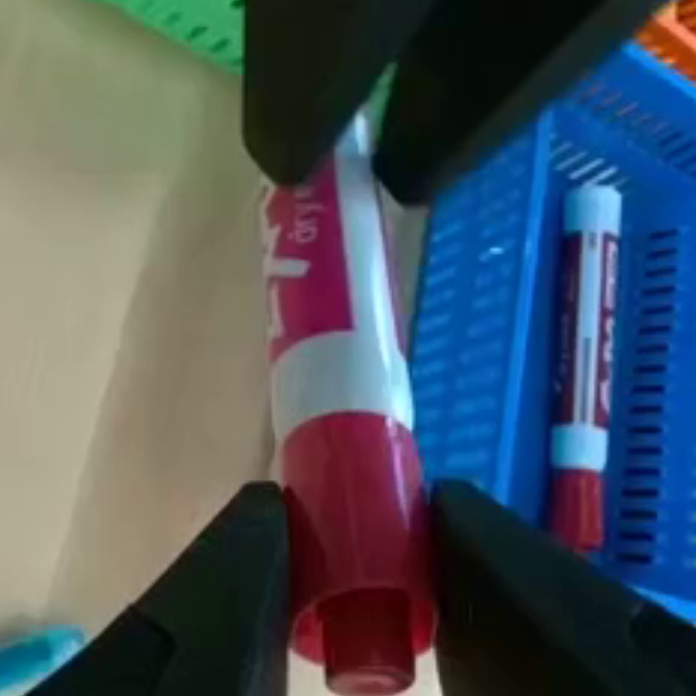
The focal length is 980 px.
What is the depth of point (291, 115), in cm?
11.5
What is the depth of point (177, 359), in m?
0.248
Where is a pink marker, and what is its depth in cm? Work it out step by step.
Location: (342, 389)
Edges: (273, 417), (409, 405)
Size in the image = sqrt((409 - 273)^2 + (417 - 405)^2) = 137 px
Real size: about 1.6 cm
Depth = focal length * real size / size in the image = 980 * 1.6 / 137 = 11.4 cm
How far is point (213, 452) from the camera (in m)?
0.250
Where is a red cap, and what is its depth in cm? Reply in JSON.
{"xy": [575, 482], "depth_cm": 29.6}
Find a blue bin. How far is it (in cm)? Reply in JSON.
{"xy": [634, 132], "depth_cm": 30.8}
